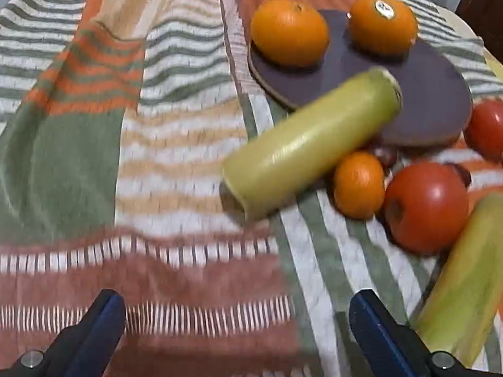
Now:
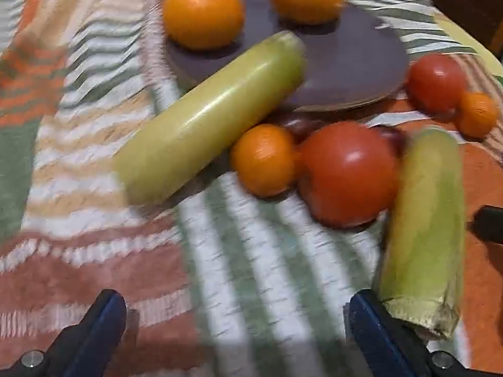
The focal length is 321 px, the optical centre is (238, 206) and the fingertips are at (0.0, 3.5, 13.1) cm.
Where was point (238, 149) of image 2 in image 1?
[339, 173]
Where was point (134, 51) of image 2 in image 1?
[219, 57]
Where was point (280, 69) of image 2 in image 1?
[381, 104]
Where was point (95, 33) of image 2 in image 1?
[176, 32]
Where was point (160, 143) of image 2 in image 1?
[271, 158]
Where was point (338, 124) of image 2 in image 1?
[425, 162]
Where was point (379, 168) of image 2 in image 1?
[456, 207]
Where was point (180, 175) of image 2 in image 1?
[287, 191]
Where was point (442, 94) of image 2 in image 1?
[497, 140]
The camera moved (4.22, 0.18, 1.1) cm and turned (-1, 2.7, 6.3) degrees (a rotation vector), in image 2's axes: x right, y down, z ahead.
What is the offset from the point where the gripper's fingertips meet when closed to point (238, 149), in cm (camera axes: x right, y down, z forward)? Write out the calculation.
Match in image 1: (339, 173)
Lens distortion: small
Corrected for the turn = (339, 173) rotated by (1, -2.7, -6.3) degrees = (318, 158)
Disparity in x = 318 - 238 = 80 px
Pixels from centre = 318 - 238 = 80 px
Depth = (focal length * move right - pixels from centre * move ahead) / disparity = (321 * 4.22 - 80 * 1.1) / 80 = (1354.62 - 88) / 80 = 1266.62 / 80 = 15.8 cm
Right of the camera = (x - centre x) * depth / focal length = (238 - 238) * 15.8 / 321 = 0.0 cm
Down from the camera = (y - centre y) * depth / focal length = (149 - 206) * 15.8 / 321 = -2.8 cm
Offset = (right, down, depth) - fingertips = (0.0, -2.8, 15.8) - (0.0, 3.5, 13.1) = (0.0, -6.3, 2.7) cm
Between the fingers? no
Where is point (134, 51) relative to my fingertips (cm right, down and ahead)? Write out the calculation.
Match in image 1: (219, 57)
Lens distortion: too large to triangulate
Estimated depth ~ 21.6 cm
Right of the camera ~ -8.0 cm
Down from the camera ~ -11.8 cm
Offset = (right, down, depth) - fingertips = (-8.0, -11.8, 21.6) - (0.0, 3.5, 13.1) = (-8.0, -15.3, 8.5) cm
Between the fingers? no
